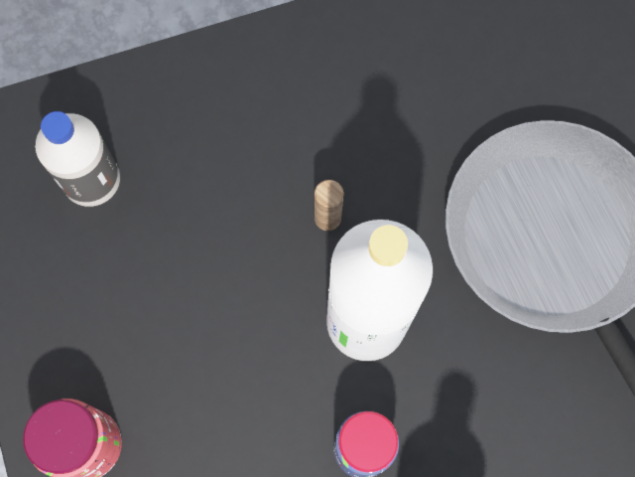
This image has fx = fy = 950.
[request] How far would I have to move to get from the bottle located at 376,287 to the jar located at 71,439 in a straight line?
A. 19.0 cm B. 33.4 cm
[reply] B. 33.4 cm
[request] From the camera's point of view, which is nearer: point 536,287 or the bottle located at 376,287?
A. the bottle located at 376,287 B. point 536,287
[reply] A. the bottle located at 376,287
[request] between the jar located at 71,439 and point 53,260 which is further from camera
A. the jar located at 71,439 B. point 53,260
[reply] B. point 53,260
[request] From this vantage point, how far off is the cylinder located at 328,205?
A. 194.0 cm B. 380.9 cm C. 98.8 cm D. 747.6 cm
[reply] C. 98.8 cm
